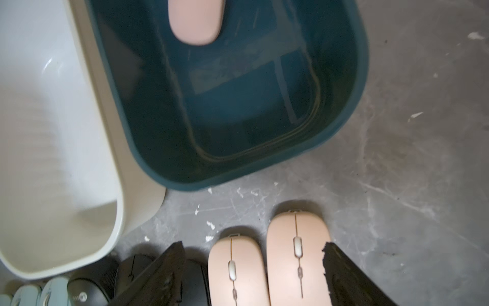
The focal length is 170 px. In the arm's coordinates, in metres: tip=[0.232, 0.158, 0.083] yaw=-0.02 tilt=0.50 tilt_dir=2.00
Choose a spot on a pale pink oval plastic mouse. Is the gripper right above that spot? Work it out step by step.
Pale pink oval plastic mouse: pixel (194, 16)
Going straight down, the gripper lands at: (267, 206)
Gap right in the image: about -0.062 m
Gap up in the image: about 0.163 m
Image right, in the arm's axes = (cos(yaw), sin(yaw)) = (cos(-0.02), sin(-0.02)) = (1.000, -0.020)
Image up, in the arm's axes = (-sin(yaw), cos(yaw)) = (0.020, 1.000)
Move = gap right * image right + gap up * image up = -0.062 * (1.000, -0.020) + 0.163 * (0.020, 1.000) = (-0.059, 0.164) m
Goal = tip + move = (0.232, 0.158) + (-0.059, 0.164) = (0.173, 0.322) m
Length of the move = sqrt((-0.059)^2 + 0.164^2) = 0.174 m
Lined up (within 0.02 m)? 0.174 >= 0.02, so no
